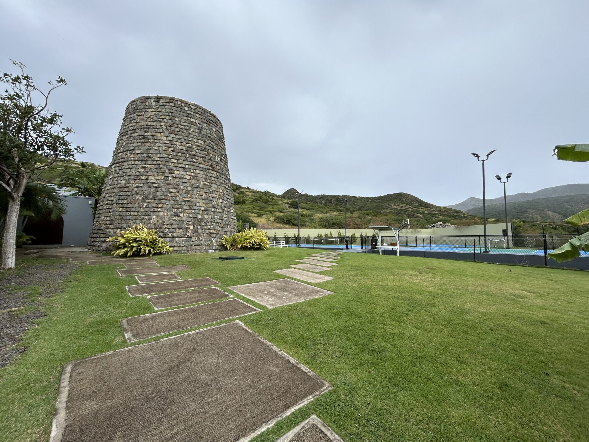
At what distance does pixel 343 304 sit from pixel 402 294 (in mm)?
1480

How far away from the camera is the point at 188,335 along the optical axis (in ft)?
8.70

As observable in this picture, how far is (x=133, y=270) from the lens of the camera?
21.5 feet

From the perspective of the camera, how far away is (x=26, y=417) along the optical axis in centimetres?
147

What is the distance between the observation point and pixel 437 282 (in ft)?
18.0

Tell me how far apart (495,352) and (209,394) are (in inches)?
114

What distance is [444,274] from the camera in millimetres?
6496

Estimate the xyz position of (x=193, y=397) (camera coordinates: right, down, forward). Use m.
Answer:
(-0.79, 1.37, 1.69)

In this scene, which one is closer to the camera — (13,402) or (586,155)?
(13,402)

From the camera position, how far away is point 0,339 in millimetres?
2477

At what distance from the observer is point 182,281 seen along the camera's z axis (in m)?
5.30

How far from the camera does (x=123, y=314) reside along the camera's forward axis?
3.24 m

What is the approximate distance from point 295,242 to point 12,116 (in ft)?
74.9

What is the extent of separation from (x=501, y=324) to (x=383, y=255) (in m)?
9.54

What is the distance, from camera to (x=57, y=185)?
25.9 ft

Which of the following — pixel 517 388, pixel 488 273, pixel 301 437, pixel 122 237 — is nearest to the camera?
pixel 301 437

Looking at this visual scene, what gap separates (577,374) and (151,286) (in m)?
6.41

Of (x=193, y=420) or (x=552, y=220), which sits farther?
(x=552, y=220)

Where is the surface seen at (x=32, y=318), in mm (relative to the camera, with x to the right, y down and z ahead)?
(-3679, 1362, 3066)

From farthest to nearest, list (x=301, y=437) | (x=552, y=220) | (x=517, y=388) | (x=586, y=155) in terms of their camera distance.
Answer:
1. (x=552, y=220)
2. (x=586, y=155)
3. (x=517, y=388)
4. (x=301, y=437)

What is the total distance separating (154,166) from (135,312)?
11.4 meters

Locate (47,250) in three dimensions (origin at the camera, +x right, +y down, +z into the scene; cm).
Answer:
(-1401, 166, 1238)
